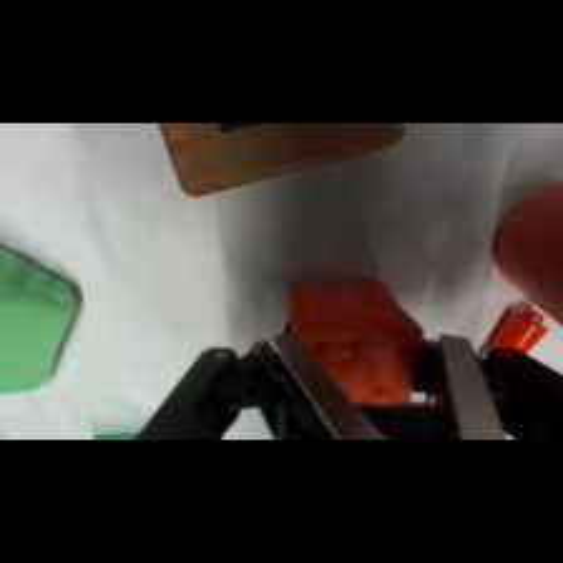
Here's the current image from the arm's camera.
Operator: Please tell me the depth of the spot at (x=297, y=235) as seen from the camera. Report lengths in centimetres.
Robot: 16.3cm
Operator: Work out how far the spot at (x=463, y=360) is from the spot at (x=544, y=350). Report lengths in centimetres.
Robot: 13.4cm
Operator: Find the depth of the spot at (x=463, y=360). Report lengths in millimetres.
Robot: 96mm
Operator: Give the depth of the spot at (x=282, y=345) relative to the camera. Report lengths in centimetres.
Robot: 10.6cm
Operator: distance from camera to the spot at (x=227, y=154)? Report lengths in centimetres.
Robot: 11.4cm
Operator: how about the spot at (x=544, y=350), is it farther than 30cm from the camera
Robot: No
